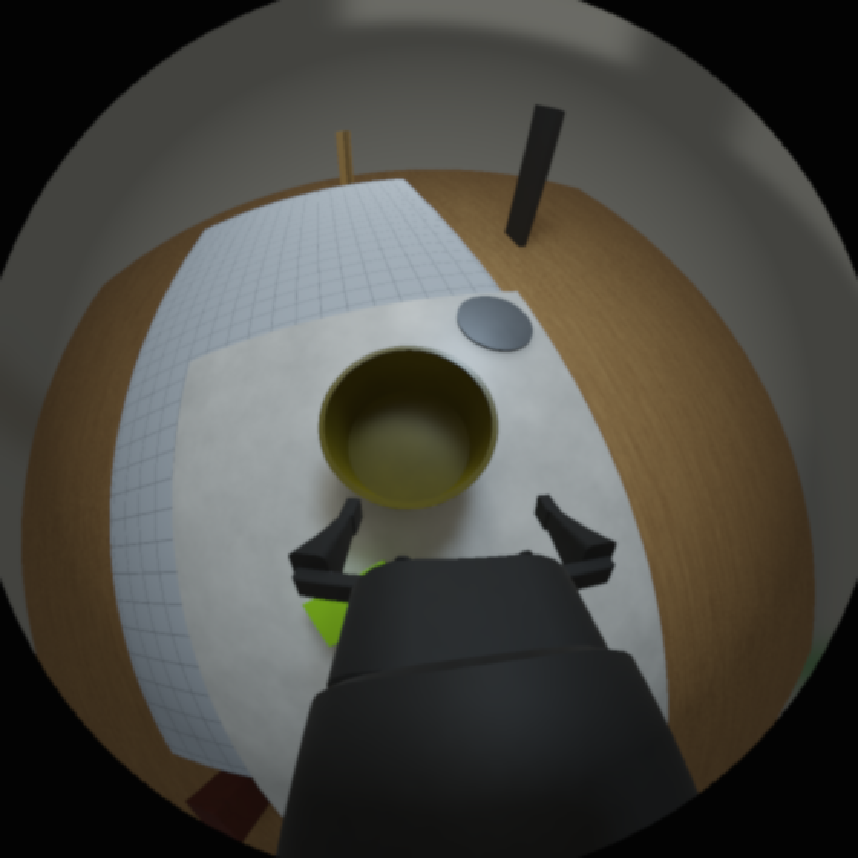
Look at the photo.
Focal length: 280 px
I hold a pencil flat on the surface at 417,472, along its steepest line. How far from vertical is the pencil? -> 90 deg.
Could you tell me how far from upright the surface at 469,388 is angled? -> 8 deg.
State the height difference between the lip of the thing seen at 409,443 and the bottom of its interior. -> 1.9 inches.
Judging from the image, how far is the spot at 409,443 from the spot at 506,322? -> 7.0 inches.
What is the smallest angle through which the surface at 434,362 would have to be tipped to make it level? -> 82 deg.
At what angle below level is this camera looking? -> 65 deg.
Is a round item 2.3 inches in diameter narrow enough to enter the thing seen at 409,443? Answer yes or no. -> Yes.
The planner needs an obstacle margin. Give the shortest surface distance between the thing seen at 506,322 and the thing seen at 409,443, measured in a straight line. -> 2.9 inches.
